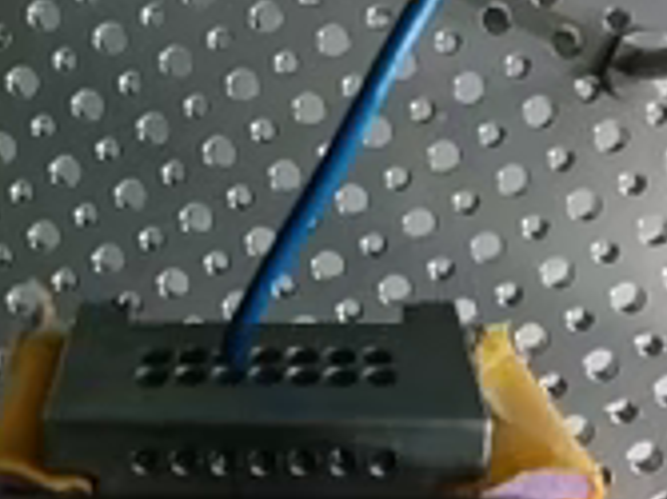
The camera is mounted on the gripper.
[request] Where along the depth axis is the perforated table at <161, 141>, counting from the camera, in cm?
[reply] 33.7
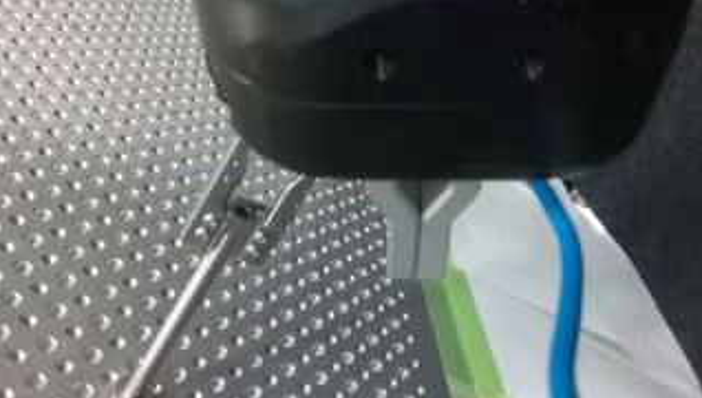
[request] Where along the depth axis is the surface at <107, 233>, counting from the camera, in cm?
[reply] 37.0
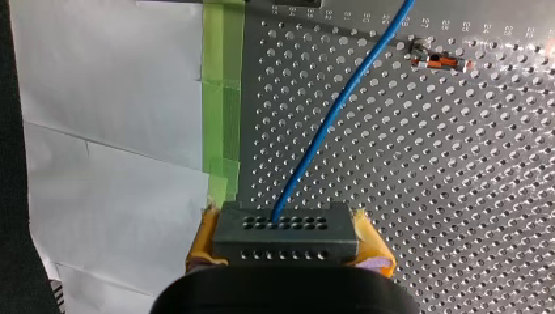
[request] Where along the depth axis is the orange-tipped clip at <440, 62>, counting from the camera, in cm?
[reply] 41.0
